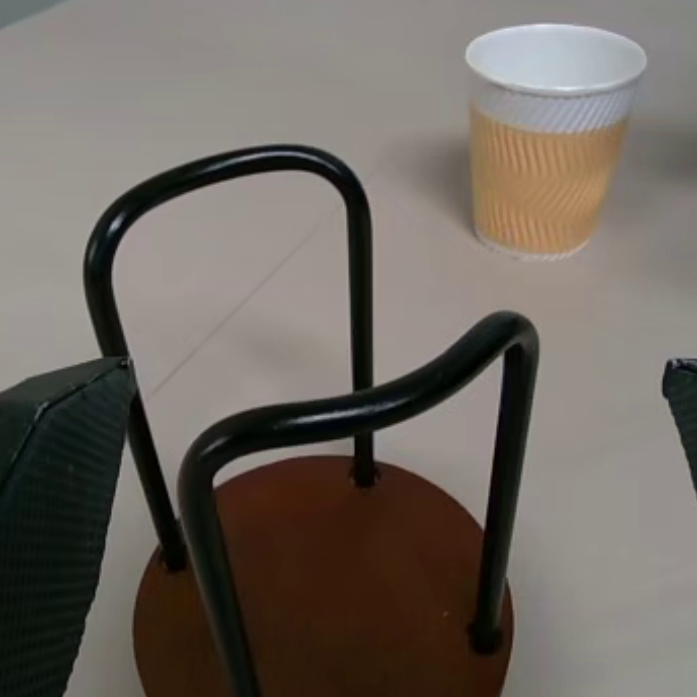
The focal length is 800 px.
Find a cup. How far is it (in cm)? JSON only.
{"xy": [560, 181], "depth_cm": 33.8}
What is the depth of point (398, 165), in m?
0.437
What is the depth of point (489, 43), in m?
0.361
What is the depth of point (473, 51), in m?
0.352
